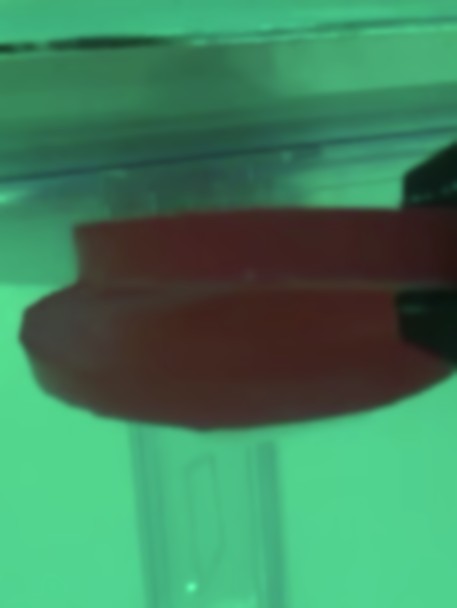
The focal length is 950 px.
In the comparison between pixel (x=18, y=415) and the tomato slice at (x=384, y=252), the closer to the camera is the tomato slice at (x=384, y=252).
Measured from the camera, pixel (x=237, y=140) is 21 cm away.
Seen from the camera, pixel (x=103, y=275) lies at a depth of 11 cm.
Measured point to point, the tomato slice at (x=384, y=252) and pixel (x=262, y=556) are 15 cm apart.
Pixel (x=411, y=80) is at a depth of 22 cm.
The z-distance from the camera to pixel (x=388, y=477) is 24 cm.
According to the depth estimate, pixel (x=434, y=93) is 22 cm from the camera.
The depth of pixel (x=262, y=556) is 24 cm.
